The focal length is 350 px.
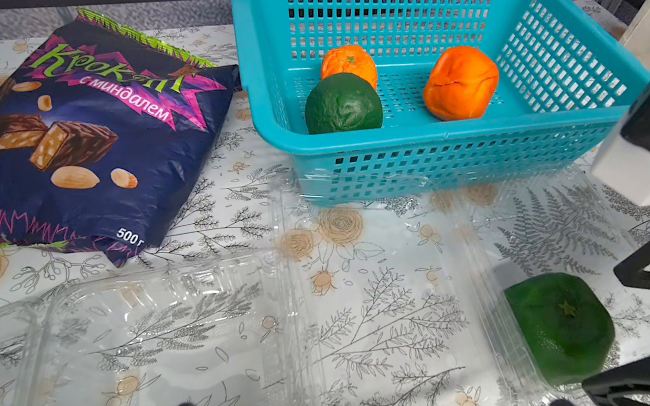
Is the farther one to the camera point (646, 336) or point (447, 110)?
point (447, 110)

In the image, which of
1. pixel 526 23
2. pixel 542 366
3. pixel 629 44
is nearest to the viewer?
pixel 542 366

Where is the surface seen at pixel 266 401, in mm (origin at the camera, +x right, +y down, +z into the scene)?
(-36, 118, 227)

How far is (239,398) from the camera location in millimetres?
228

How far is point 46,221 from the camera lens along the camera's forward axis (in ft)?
0.836

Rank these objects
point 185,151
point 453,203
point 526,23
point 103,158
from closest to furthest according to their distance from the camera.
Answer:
point 103,158 → point 185,151 → point 453,203 → point 526,23

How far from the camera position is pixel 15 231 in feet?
0.860

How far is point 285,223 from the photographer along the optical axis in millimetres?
308

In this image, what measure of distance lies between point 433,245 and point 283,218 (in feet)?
0.432

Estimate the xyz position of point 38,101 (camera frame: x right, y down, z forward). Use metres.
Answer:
(-0.205, -0.068, 0.287)

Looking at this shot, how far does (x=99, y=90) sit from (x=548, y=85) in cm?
43.3

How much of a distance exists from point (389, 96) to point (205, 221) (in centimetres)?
23.9

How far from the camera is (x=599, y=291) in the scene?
0.275m

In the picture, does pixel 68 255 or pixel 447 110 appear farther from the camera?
pixel 447 110

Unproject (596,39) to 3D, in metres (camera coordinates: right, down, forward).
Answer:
(0.273, -0.154, 0.328)

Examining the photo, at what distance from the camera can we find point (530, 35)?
0.400 metres

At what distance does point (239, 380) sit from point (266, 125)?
15.4cm

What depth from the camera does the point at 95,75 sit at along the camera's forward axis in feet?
0.993

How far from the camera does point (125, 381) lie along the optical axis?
23.5 centimetres

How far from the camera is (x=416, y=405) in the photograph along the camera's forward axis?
0.225 m

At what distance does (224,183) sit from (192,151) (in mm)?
42

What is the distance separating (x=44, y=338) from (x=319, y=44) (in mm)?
343

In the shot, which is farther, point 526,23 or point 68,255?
point 526,23
